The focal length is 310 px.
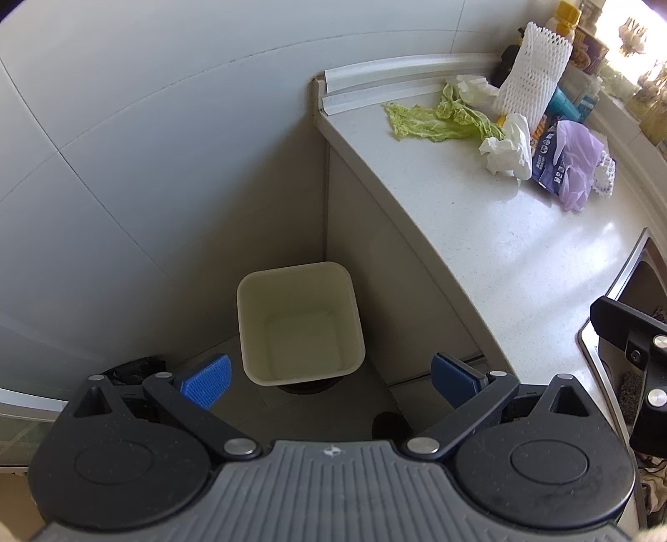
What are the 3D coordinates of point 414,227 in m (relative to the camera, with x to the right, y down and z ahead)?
(0.087, -0.056, 0.319)

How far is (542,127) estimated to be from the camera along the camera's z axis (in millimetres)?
383

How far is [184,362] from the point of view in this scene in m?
0.895

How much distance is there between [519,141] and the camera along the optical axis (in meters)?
0.304

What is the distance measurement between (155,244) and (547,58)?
2.443ft

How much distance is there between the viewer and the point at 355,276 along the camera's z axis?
2.147 feet

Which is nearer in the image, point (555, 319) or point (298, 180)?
point (555, 319)

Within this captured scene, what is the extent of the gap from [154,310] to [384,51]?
0.657m

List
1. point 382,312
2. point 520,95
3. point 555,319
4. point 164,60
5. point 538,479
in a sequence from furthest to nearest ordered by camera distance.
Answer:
point 382,312, point 520,95, point 555,319, point 164,60, point 538,479

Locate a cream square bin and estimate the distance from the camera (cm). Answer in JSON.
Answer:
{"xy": [298, 321], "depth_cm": 74.9}

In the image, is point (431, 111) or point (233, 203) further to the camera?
point (233, 203)

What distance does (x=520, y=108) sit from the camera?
1.186 feet

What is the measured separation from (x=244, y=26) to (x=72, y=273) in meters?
0.447

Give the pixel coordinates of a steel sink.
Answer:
(642,284)

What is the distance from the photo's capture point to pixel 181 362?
0.889 metres

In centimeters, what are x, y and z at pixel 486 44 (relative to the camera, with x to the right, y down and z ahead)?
(28.4, -43.6, 39.2)

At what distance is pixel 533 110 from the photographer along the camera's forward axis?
0.358m

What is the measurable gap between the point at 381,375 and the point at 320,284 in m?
0.375

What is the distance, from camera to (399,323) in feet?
1.835
